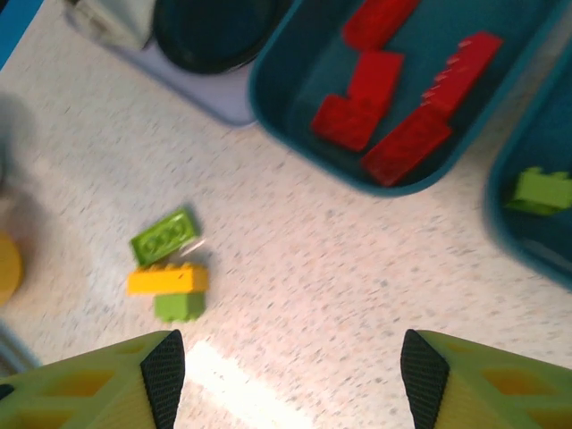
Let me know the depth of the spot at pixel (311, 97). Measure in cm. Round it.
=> The range from the camera to the spot at pixel (311, 97) is 32cm.
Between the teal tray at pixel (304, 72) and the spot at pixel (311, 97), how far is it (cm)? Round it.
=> The Euclidean distance from the spot at pixel (311, 97) to the teal tray at pixel (304, 72) measures 2cm.
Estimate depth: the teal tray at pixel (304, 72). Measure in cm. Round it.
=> Seen from the camera, the teal tray at pixel (304, 72) lies at a depth of 31cm.
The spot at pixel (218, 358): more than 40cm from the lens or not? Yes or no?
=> No
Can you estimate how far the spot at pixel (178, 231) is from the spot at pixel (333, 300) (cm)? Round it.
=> The distance from the spot at pixel (333, 300) to the spot at pixel (178, 231) is 16cm.
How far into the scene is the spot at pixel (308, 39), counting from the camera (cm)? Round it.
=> The spot at pixel (308, 39) appears at a camera distance of 29cm.
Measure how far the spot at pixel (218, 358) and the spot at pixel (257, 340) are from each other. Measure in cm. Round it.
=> distance from the spot at pixel (218, 358) to the spot at pixel (257, 340) is roughly 4cm
